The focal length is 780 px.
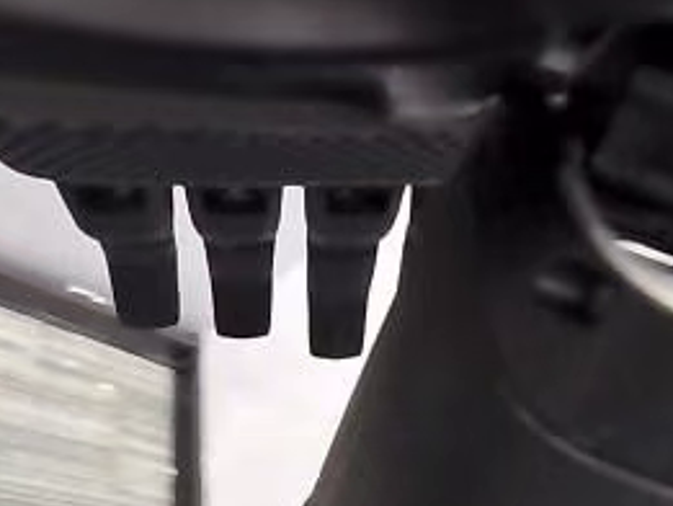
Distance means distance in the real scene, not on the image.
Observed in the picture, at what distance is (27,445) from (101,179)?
79.8 cm

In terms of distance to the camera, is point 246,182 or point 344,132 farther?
point 246,182

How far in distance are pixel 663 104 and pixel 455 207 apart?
1.8cm

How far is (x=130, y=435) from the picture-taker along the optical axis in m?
0.899

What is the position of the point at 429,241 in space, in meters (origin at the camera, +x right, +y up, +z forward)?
(0.008, 0.001, 0.070)

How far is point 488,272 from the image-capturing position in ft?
0.200

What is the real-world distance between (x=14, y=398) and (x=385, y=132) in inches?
33.31

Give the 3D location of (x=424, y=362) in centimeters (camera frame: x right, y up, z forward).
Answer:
(0.8, -1.0, 6.7)

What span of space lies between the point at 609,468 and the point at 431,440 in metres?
0.015

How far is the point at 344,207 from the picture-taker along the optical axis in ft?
0.395

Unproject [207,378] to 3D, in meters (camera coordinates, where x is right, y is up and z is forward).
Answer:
(-0.154, -0.153, 0.926)

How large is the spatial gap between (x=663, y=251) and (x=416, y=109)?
21 millimetres

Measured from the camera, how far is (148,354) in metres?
0.984

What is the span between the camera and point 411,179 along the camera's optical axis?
0.080 meters

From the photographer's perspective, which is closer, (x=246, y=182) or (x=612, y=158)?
(x=612, y=158)

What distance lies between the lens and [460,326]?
2.46 inches

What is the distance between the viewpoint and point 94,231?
123 millimetres

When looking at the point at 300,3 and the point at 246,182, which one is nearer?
the point at 300,3

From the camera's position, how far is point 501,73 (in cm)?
5.6

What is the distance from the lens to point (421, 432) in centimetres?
6.7
